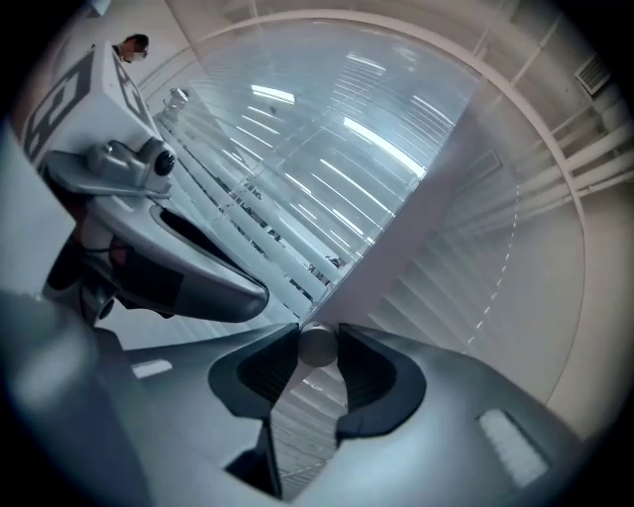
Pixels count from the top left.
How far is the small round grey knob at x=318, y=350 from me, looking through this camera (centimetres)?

10.1 centimetres or so.

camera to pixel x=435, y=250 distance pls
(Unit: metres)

0.136 metres.

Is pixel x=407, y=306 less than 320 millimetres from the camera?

yes

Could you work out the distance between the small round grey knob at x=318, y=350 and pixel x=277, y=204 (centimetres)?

Somewhere around 14.2 centimetres.

